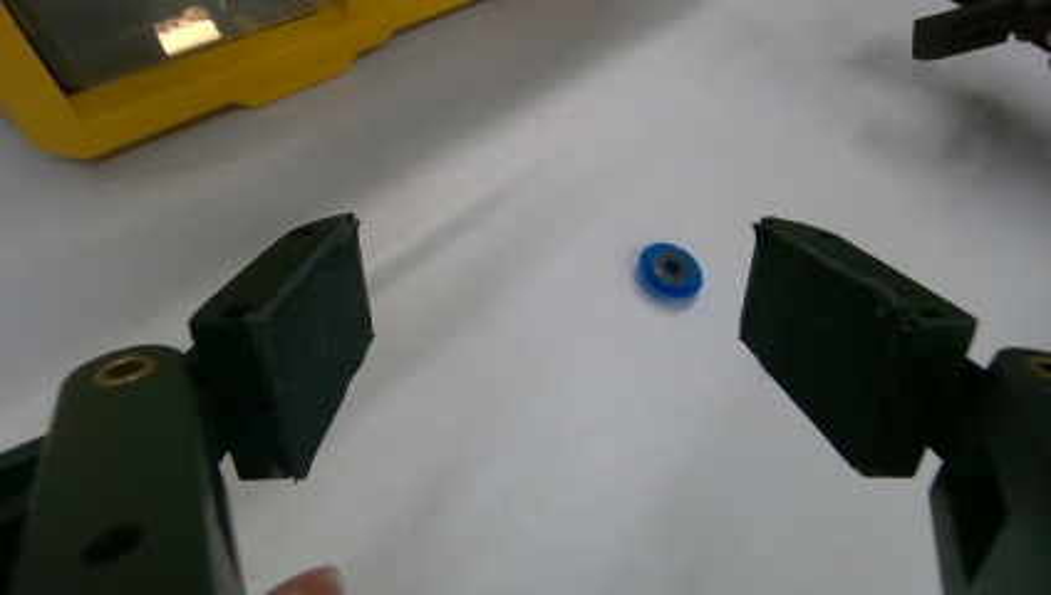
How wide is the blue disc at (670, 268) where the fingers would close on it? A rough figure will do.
Around 0.03 meters
